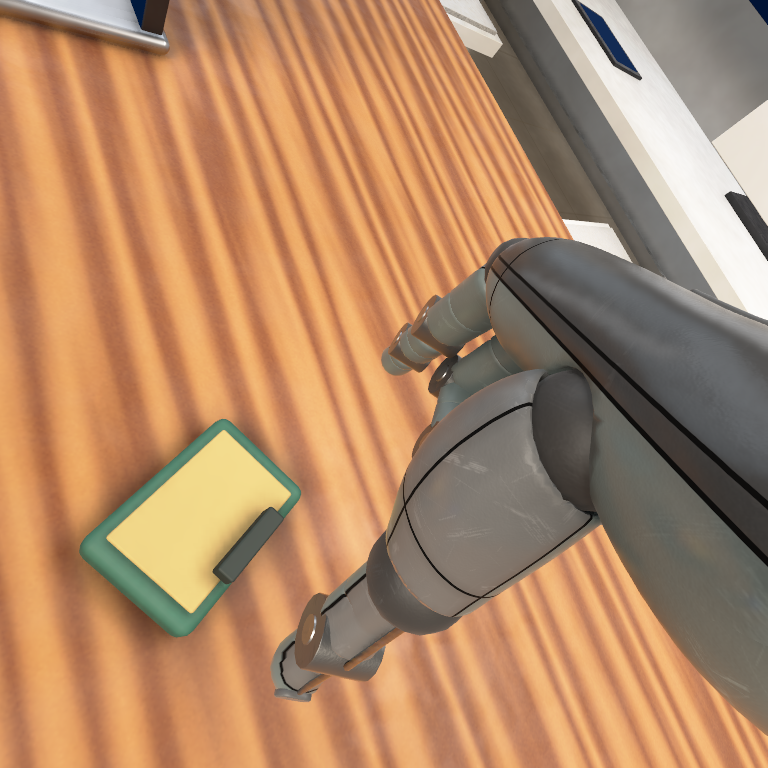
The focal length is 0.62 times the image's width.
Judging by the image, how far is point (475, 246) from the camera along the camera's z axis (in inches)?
28.87

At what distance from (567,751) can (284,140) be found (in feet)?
2.341

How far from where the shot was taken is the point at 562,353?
9.3cm

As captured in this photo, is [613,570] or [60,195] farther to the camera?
[613,570]

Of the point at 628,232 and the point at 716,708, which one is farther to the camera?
the point at 628,232

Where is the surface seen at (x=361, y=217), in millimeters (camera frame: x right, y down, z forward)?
(-28, -209, 615)

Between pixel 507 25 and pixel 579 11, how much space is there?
80.19 inches

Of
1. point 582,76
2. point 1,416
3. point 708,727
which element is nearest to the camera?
point 1,416

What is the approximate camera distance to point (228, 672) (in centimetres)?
33.3

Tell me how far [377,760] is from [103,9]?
2.390 feet

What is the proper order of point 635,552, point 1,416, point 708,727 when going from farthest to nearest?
point 708,727 → point 1,416 → point 635,552

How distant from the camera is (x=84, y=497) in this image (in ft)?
1.081

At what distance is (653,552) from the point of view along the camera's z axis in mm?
65

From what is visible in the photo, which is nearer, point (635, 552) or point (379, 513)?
point (635, 552)

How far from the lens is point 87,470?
337 mm

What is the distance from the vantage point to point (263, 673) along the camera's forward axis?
0.344m

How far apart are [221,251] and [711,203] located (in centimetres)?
194.2

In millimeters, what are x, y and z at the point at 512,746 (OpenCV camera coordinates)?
(112, 315, 425)

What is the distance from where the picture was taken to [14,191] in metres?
0.390

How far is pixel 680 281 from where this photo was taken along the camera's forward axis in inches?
119.67

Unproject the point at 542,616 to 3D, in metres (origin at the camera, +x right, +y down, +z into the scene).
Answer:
(0.163, 0.240, 0.505)

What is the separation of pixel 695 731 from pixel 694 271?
10.027 ft

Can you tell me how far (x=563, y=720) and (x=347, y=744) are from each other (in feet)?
0.766
